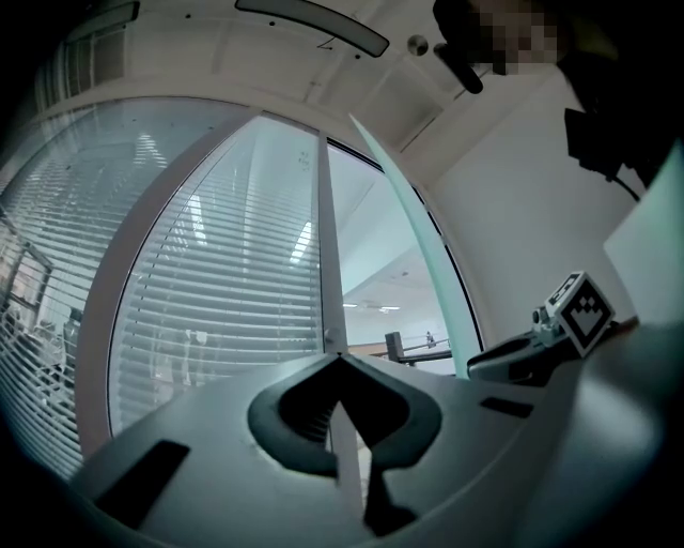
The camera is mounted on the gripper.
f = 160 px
Camera distance of the spot at pixel (301,349)? [metres] Reply in plain English.
Answer:
The distance between the camera and the spot at pixel (301,349) comes out to 0.285 m.
What distance separates the spot at pixel (233,346) from the camera? [metres] Reply in plain English.
Answer:
Measured from the camera, the spot at pixel (233,346) is 0.229 m away.
Is the spot at pixel (479,200) at a shallower depth than the spot at pixel (230,278)?
Answer:
No.
How much farther than the spot at pixel (355,148) is the spot at pixel (371,221) from the camera? [metres] Reply in plain English.
Answer:
The extra depth of the spot at pixel (371,221) over the spot at pixel (355,148) is 1.560 m.
